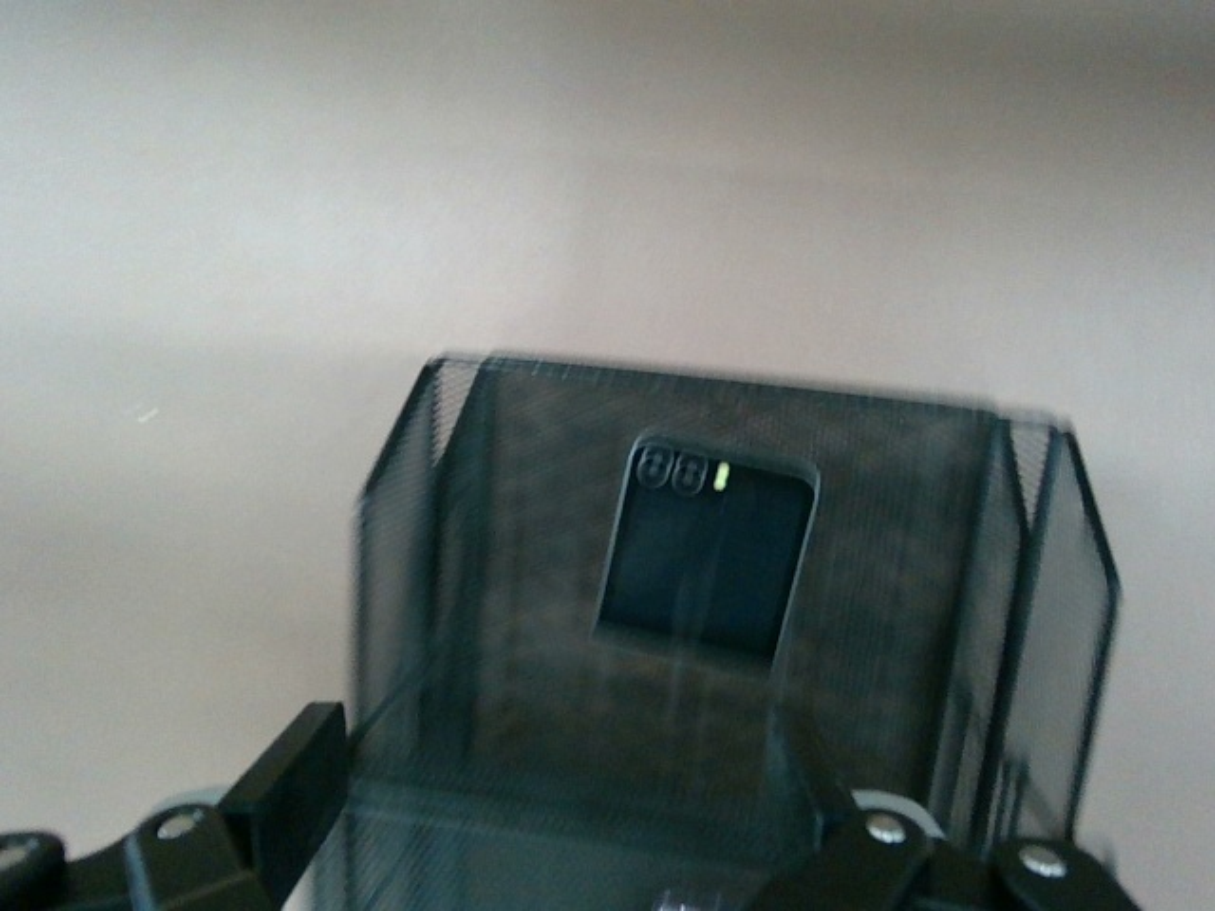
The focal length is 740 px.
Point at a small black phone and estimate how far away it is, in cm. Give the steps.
Position in the image: (707, 555)
Edge pixels: (683, 643), (728, 462)
Apparent span = sqrt((728 - 683)**2 + (643 - 462)**2) = 187 px
True span ~ 7.3 cm
Distance = focal length * true span / apparent span = 740 * 7.3 / 187 = 28.9 cm
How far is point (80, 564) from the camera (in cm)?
40.4
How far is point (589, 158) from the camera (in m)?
0.342
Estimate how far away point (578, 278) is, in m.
0.350
